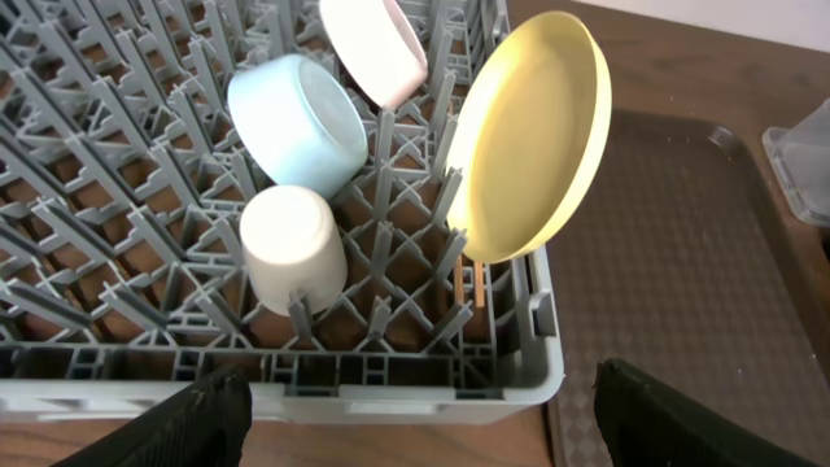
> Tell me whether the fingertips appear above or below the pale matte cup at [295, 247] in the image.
Below.
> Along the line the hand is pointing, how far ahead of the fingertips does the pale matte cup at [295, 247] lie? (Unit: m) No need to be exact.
Approx. 0.16 metres.
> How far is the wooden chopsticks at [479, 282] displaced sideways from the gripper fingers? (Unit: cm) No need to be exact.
Right by 5 centimetres.
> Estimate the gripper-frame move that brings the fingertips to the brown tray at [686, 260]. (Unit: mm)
Right by 276 millimetres, down by 141 millimetres, forward by 304 millimetres.
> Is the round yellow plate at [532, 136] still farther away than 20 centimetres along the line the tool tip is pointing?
Yes.
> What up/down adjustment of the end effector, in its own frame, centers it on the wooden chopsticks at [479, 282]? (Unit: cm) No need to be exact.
Down by 13 centimetres.
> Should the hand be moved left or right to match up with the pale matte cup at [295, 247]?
Left.
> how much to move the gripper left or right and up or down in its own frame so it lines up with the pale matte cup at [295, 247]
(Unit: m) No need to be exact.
Left by 0.08 metres, down by 0.05 metres.
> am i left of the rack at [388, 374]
No.
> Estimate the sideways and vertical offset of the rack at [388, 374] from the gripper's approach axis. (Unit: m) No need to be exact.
Left by 0.02 metres, down by 0.17 metres.
